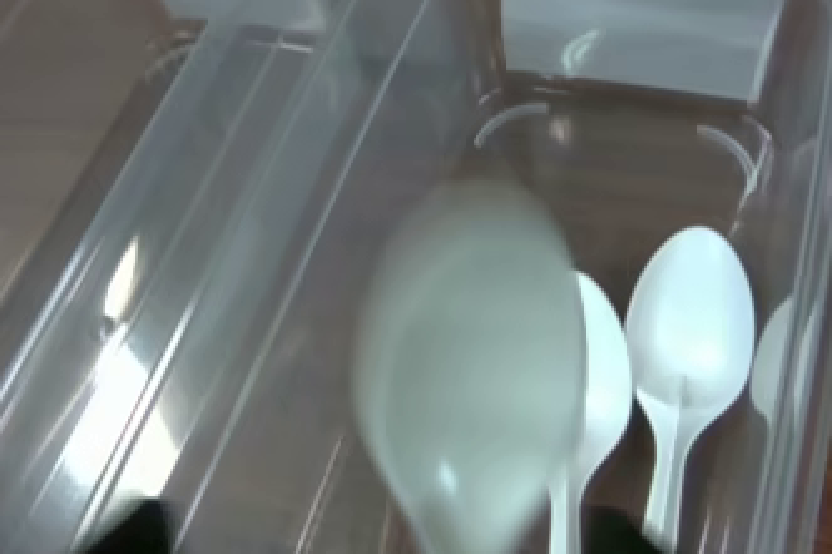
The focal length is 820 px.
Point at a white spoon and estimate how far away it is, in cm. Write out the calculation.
Pixel: (472, 342)
Edge pixels: (364, 439), (575, 439)
Apparent size = 575 - 364 = 211 px
Real size ≈ 5.9 cm
Distance = focal length * real size / apparent size = 820 * 5.9 / 211 = 22.9 cm
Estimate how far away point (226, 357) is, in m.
0.294
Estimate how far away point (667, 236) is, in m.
0.275
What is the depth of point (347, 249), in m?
0.304
